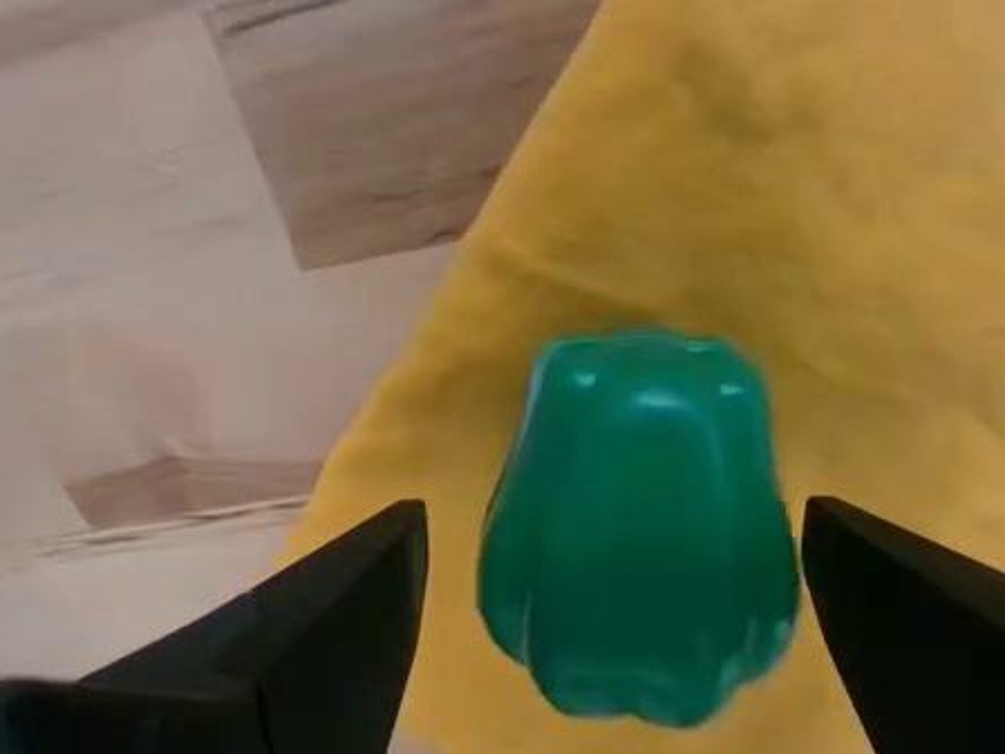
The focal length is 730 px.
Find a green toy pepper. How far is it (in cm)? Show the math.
Location: (639, 580)
Endpoints: (639, 332), (639, 717)
Apparent span = 717 - 332 = 385 px
Actual span ≈ 5.2 cm
Distance from the camera = focal length * actual span / apparent span = 730 * 5.2 / 385 = 9.9 cm
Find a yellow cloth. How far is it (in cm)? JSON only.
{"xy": [916, 191], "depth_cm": 10.0}
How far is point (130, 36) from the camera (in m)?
0.101
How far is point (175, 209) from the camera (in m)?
0.114
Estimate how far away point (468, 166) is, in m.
0.111
